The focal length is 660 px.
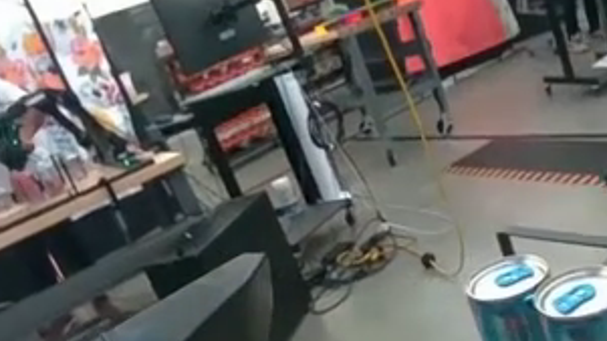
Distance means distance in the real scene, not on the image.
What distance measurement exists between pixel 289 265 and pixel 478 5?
3.438 m

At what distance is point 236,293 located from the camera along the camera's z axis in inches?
3.60

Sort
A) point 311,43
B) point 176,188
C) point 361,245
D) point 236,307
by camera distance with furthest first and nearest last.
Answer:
1. point 311,43
2. point 361,245
3. point 176,188
4. point 236,307

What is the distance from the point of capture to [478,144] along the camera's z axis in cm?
403.0

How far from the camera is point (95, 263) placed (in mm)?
2877

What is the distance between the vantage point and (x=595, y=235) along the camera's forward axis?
2426mm

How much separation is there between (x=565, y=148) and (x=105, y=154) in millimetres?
2339

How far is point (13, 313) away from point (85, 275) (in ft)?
0.916

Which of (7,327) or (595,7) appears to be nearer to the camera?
(7,327)

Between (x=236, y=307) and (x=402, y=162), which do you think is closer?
(x=236, y=307)

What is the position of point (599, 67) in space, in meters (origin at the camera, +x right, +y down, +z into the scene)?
(1.943, -0.676, 4.057)

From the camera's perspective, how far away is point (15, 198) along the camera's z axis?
282.0cm

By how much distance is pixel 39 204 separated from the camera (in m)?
2.658

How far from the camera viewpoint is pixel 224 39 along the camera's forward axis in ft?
10.775

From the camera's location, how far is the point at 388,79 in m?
4.918

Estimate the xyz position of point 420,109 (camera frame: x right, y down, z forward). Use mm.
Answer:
(918, -469, 5005)

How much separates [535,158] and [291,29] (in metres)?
1.470

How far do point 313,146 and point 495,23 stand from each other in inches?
101.80

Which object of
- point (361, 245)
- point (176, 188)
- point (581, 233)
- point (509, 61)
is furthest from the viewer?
point (509, 61)

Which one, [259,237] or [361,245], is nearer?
[259,237]

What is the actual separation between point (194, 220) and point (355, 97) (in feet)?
8.027

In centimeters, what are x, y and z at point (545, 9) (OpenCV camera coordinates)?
(162.4, -108.4, 419.8)

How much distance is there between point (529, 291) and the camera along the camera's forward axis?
35.5 centimetres
